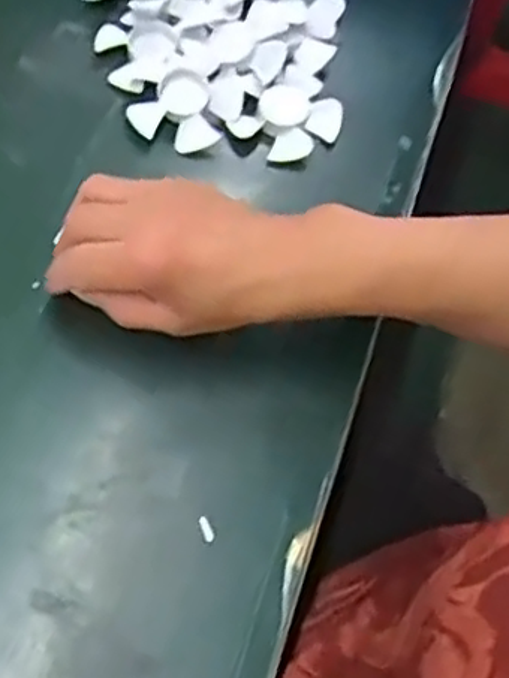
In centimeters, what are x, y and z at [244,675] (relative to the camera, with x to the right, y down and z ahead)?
(-0.6, 15.7, 39.9)

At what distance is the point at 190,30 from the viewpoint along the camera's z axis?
21.08 inches

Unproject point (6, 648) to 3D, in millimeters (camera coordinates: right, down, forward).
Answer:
(-117, 145, 386)

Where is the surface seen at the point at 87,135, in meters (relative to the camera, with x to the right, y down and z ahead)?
(-0.106, -0.128, 0.518)

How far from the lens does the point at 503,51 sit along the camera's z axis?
1.264 meters

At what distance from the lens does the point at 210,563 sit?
1.368 feet

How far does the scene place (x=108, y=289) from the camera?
0.412m

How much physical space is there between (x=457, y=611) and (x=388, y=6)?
45.8cm

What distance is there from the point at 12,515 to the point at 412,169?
1.039 feet

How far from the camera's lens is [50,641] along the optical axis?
0.390 meters

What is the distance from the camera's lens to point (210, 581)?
41.4cm

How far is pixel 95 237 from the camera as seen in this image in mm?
409

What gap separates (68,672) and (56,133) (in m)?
0.316

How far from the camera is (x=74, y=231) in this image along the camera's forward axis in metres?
0.417

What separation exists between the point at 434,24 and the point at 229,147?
21.7 centimetres

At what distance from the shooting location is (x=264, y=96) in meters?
0.533
